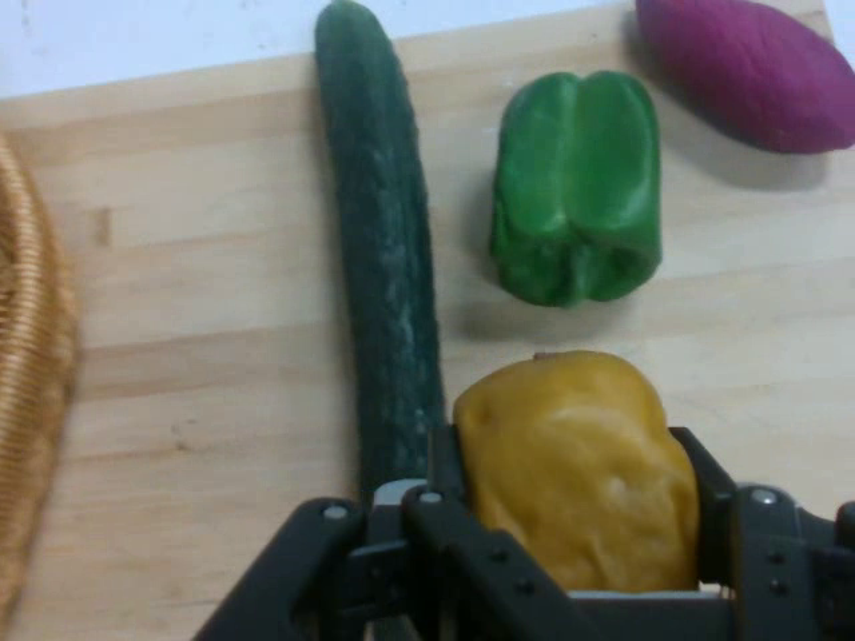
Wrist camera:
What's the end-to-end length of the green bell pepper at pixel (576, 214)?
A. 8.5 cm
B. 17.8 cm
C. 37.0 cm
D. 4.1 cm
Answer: A
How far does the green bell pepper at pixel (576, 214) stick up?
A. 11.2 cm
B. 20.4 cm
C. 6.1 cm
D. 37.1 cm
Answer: C
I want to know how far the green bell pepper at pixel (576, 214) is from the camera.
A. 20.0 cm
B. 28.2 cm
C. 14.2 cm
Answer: B
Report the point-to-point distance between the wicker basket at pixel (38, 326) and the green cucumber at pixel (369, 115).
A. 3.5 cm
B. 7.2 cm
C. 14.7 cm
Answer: C
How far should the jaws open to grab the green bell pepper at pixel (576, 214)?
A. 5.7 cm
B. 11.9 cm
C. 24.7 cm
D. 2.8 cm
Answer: A
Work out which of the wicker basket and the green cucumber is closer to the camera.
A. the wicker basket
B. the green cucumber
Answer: A
